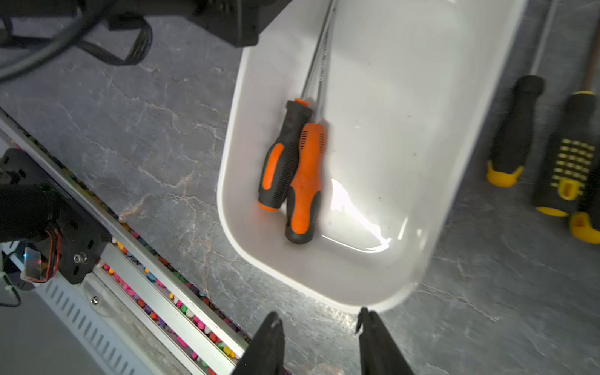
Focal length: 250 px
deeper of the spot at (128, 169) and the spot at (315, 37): the spot at (128, 169)
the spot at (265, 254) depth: 8.2 inches
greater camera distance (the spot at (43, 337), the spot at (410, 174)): the spot at (43, 337)
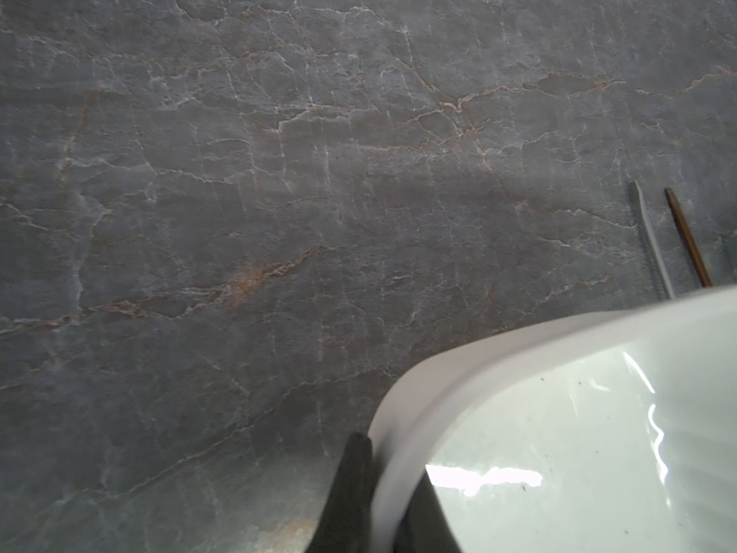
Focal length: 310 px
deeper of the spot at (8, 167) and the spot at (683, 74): the spot at (683, 74)
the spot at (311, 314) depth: 5.7 inches
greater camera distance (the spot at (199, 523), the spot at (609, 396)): the spot at (609, 396)
